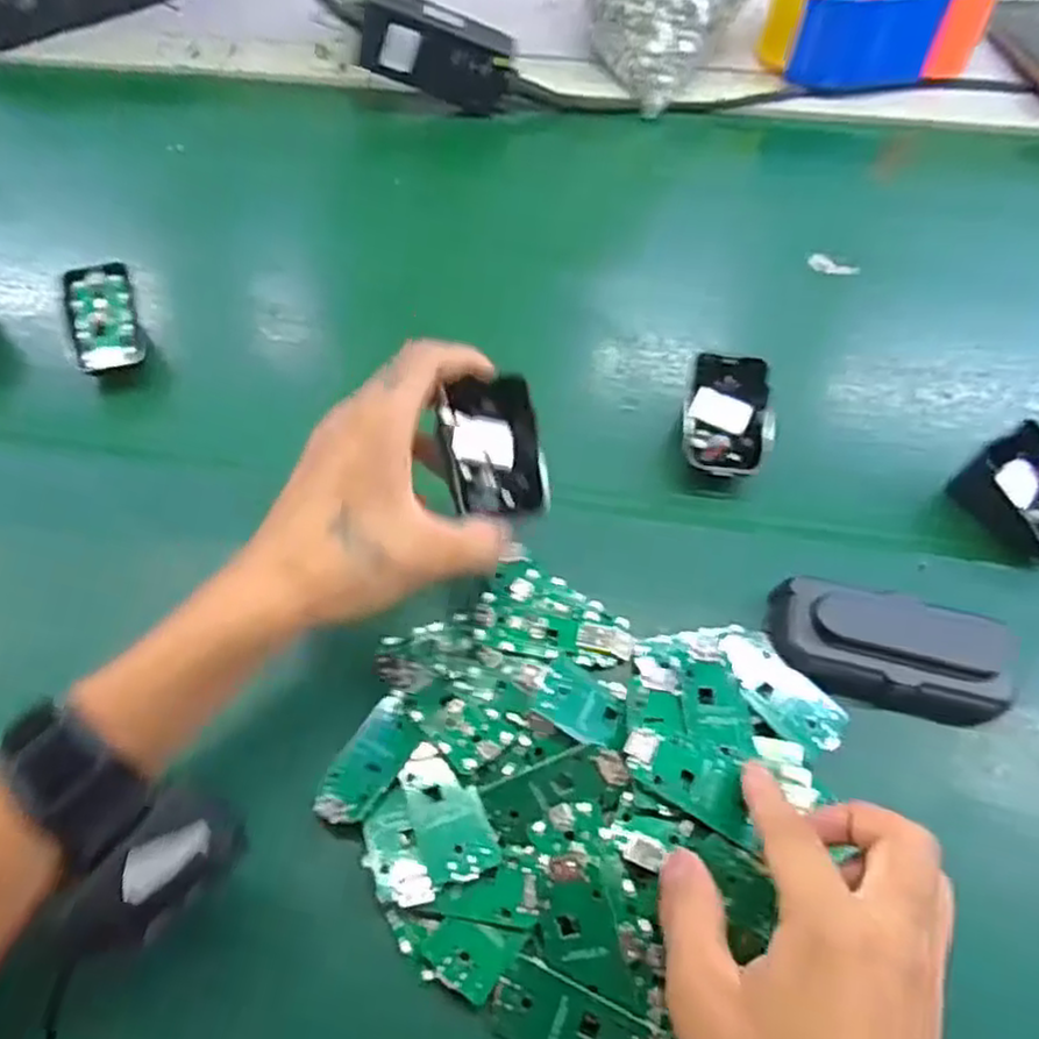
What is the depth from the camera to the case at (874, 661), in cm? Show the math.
Edge pixels: (764, 620), (1014, 681)
Actual size across the view ~ 12.1 cm
Size in pixels = sqrt((1014 - 764)**2 + (681 - 620)**2) = 257 px
Focal length ~ 790 px
Distance = focal length * actual size / size in pixels = 790 * 12.1 / 257 = 37.2 cm
